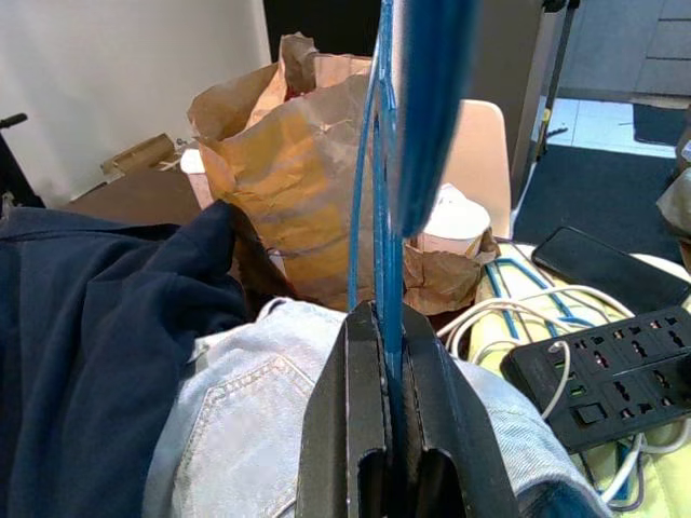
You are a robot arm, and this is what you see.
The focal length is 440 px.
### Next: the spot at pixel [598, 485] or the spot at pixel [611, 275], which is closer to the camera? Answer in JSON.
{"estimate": "spot at pixel [598, 485]"}

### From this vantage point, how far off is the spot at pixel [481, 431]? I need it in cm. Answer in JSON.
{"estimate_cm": 7.0}

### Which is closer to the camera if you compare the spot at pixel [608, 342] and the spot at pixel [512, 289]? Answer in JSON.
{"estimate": "spot at pixel [608, 342]"}

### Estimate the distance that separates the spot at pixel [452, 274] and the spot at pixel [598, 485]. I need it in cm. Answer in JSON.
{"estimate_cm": 21.9}

